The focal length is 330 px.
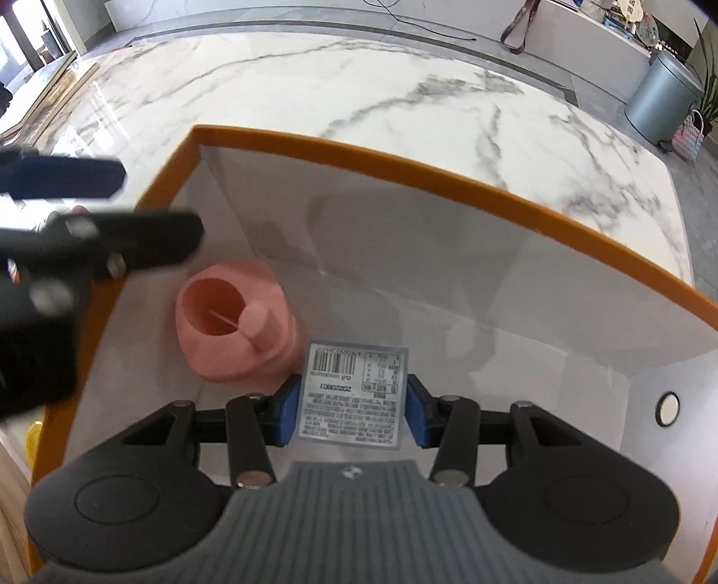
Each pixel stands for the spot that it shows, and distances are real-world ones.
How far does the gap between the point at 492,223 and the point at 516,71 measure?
4.396ft

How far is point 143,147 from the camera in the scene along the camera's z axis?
0.273 m

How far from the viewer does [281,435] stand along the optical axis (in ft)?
0.307

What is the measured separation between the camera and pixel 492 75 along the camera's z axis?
306 millimetres

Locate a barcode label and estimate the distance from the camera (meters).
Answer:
[354,395], 0.125 meters

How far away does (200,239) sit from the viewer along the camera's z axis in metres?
0.096

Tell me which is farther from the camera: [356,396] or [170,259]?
[356,396]

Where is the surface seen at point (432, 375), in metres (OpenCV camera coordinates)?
(0.047, 0.043, 0.193)

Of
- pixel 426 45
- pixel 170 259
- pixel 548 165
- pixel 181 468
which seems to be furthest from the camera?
pixel 426 45

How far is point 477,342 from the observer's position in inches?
7.76

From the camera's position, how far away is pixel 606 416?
17.8cm

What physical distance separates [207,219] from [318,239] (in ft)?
0.185

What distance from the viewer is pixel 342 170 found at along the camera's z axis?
0.380 feet

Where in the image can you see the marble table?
(359, 90)

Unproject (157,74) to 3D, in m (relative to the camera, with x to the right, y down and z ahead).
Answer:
(-0.271, -0.316, 0.328)

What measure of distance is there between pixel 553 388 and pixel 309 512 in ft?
0.650

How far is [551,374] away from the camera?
0.619 ft

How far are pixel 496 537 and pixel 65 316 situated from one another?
3.02 inches

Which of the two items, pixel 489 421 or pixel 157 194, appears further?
pixel 157 194

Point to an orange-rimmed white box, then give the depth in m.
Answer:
(404, 165), 0.105 m

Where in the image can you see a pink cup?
(234, 319)
